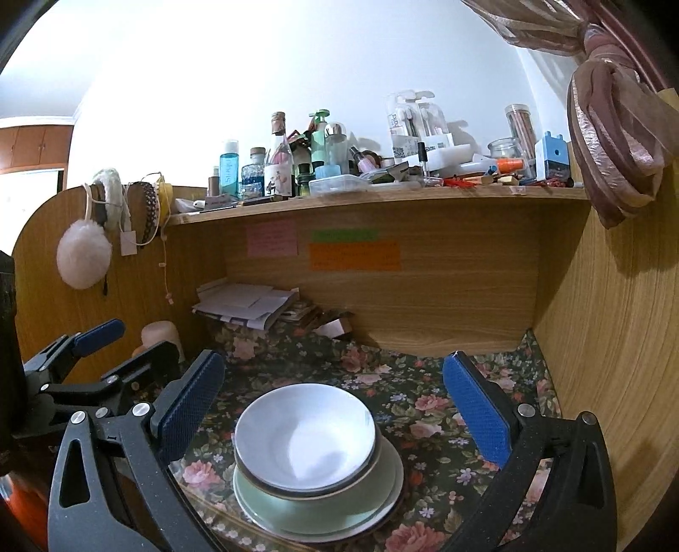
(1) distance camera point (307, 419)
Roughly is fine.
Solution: The depth is 30 centimetres.
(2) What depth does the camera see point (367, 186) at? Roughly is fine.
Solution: 32 centimetres or so.
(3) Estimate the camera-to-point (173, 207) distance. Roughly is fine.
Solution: The depth is 46 centimetres.
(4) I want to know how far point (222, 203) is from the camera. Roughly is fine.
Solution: Estimated at 46 centimetres.
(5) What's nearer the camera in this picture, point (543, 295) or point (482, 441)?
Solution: Point (482, 441), it seems.
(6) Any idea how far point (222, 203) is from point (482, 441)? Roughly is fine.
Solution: Somewhere around 52 centimetres.
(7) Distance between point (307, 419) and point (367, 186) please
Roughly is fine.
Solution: It's about 31 centimetres.
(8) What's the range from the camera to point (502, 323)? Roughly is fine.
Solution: It's 49 centimetres away.
